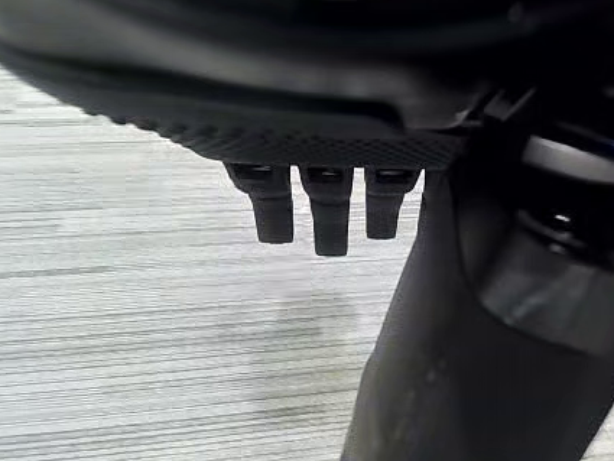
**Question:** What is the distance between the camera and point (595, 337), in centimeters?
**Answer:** 5.9

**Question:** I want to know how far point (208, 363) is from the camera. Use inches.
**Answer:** 24.2

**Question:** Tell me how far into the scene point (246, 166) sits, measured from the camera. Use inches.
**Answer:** 5.0

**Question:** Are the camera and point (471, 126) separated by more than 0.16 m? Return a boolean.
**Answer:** False

